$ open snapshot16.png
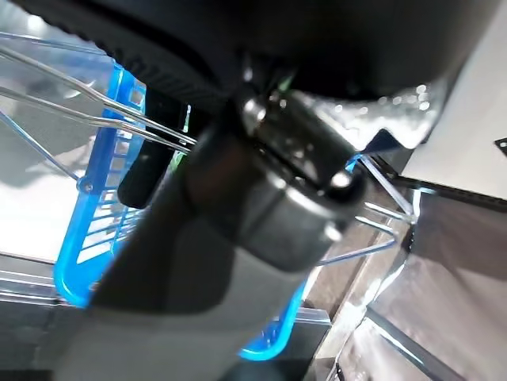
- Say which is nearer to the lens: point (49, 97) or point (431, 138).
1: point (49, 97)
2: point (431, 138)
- 1
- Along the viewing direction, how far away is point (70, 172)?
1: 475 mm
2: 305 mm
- 1
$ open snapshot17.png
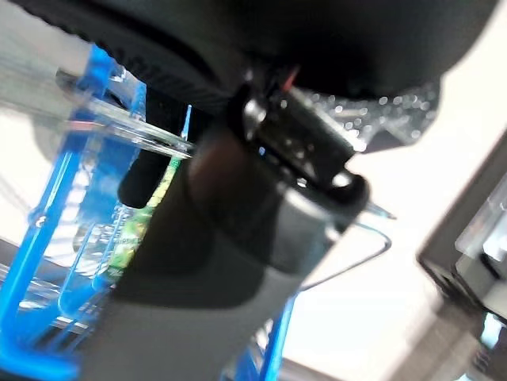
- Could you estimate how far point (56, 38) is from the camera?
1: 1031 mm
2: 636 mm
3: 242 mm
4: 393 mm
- 4
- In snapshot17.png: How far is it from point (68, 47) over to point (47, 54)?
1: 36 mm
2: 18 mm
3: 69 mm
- 1
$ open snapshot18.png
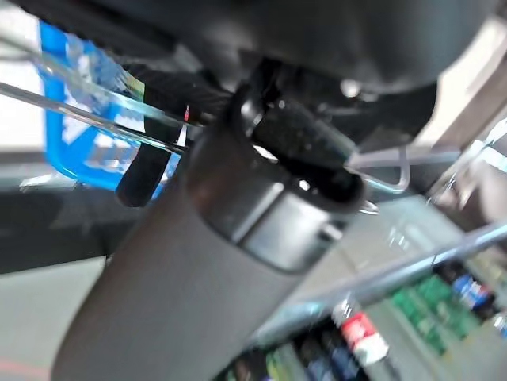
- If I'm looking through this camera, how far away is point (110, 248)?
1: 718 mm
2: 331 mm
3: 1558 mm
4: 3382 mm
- 1
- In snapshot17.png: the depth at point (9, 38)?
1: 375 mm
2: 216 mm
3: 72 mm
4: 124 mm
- 1
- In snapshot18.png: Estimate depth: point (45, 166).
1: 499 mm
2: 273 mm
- 1
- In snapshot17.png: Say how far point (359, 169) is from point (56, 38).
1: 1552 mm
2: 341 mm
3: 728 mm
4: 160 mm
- 3
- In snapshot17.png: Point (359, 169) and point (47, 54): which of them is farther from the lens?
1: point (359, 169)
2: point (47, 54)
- 1
